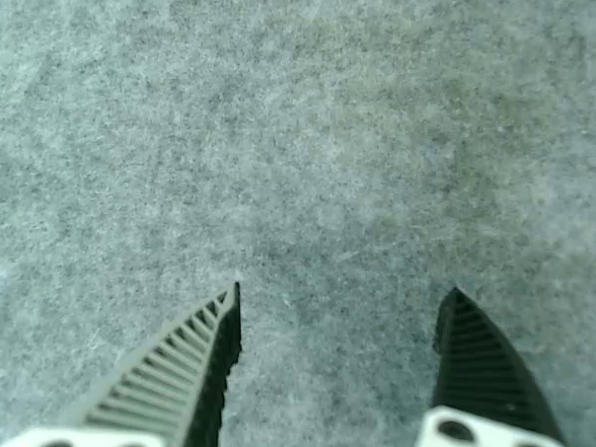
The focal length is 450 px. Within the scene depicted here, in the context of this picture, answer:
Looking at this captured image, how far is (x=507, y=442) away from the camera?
0.073 m

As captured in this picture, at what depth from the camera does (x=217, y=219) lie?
0.133 metres

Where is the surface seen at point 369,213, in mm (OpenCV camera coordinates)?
(21, -3, 132)

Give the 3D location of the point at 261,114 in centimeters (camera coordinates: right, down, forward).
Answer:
(-1.1, -3.3, 13.6)

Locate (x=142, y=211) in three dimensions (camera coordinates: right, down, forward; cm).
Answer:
(-4.7, -0.4, 13.4)

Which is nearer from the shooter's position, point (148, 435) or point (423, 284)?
point (148, 435)

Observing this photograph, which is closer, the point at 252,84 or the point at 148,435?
the point at 148,435

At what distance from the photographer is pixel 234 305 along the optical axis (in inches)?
4.28

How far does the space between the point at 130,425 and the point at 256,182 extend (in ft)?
0.251

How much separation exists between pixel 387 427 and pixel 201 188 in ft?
0.282

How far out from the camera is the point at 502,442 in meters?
0.073

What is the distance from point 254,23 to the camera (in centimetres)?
13.9

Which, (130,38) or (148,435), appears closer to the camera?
(148,435)

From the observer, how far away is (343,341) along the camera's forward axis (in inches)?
5.04

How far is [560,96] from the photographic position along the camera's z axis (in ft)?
0.441

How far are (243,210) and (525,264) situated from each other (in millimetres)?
82

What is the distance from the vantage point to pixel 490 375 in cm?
9.2

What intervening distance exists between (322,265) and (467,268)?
0.041m

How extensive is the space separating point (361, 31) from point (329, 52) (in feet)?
0.039

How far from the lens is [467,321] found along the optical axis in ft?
0.358

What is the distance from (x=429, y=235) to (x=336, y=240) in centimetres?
2.7
